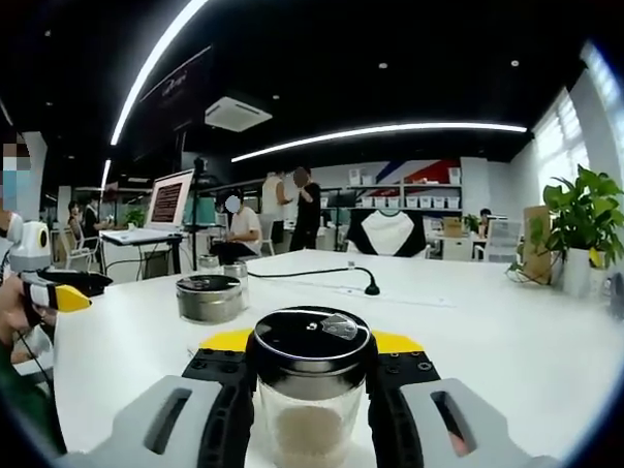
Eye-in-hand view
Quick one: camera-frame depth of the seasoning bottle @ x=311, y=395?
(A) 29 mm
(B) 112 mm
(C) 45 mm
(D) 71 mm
(D) 71 mm
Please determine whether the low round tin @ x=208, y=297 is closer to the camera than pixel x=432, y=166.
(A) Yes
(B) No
(A) Yes
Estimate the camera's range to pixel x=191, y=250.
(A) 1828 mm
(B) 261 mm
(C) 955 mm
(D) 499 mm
(A) 1828 mm
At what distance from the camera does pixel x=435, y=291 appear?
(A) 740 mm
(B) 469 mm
(B) 469 mm
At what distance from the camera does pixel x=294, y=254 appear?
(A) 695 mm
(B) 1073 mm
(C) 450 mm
(B) 1073 mm
